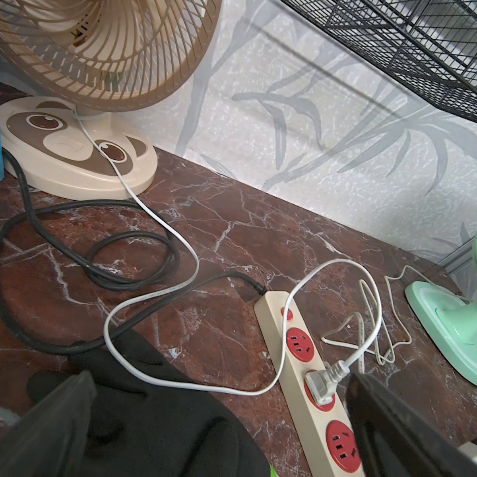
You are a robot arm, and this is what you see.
What's the left-right separation from the fingertips to the black glove @ column 153, row 412 in mm? Count left as positive.
52

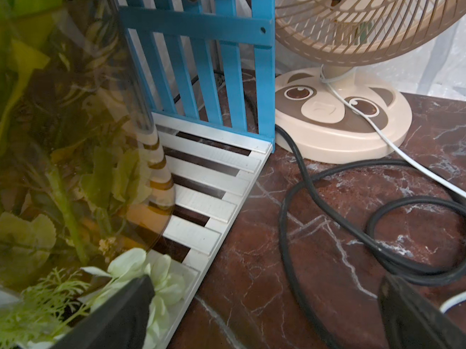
What's the left-right separation from the fingertips to the beige desk fan @ column 361, row 9 in mm? Count left as positive.
-91

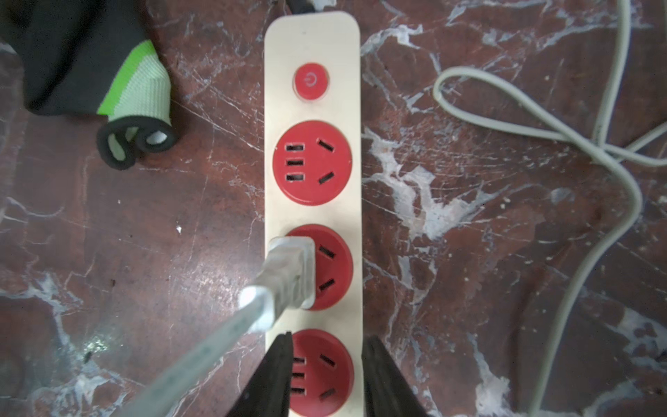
What's the left-right separation from the fingertips to the black-green glove @ column 108, row 72 in mm? Use signs: + is left.
130

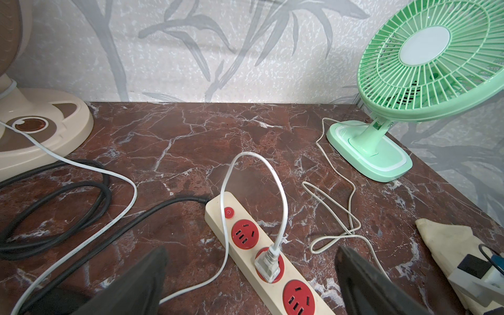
What's the left-right separation from the fingertips to the red button @ column 229, row 213 in mm? Positive means left.
30

